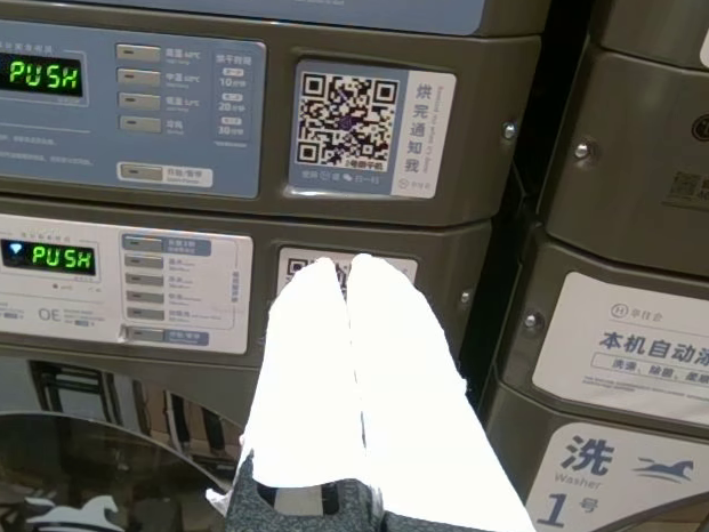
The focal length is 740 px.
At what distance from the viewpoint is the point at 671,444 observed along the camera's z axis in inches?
22.94

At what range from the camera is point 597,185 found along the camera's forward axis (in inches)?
19.75

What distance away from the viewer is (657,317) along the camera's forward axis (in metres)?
0.531

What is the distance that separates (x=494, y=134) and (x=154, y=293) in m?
0.266

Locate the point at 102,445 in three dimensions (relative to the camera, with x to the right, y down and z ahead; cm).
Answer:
(-22.8, 16.2, 63.8)

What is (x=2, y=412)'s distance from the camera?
2.013 ft

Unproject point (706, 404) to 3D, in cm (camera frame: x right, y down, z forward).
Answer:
(25.5, 10.3, 56.2)

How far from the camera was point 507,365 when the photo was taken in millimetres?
594

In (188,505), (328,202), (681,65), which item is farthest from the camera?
(188,505)

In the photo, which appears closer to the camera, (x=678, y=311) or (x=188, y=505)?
(x=678, y=311)

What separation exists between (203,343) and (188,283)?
2.16 inches

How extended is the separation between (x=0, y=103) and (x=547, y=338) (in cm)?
41.5

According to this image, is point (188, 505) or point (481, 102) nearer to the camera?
point (481, 102)

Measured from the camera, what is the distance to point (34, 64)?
45.6 cm

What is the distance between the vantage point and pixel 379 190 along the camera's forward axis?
0.509m

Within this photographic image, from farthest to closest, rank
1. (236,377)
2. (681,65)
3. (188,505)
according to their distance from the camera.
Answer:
(188,505) → (236,377) → (681,65)

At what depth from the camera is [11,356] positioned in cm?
56.8

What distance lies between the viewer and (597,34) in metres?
0.475

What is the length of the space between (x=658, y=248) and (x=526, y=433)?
18.6 centimetres

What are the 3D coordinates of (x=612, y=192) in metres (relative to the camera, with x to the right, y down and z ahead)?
(0.164, -0.047, 0.498)

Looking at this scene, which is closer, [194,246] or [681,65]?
[681,65]

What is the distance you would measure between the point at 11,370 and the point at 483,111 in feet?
1.381

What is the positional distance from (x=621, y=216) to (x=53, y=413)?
47.6cm
